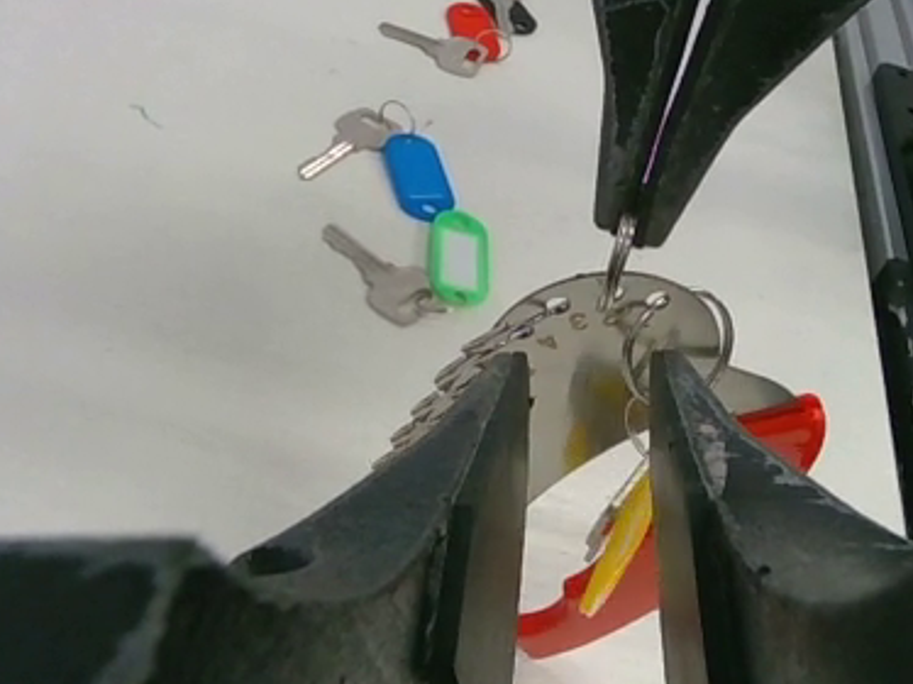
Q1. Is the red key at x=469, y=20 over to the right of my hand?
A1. No

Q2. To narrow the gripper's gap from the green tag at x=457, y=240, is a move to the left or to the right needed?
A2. Left

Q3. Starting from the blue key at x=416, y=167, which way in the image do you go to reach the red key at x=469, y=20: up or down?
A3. Up

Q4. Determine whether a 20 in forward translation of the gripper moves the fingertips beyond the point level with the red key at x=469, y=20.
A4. Yes

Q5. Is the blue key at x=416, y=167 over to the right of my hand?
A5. No

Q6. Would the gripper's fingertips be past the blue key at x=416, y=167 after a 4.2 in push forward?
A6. No

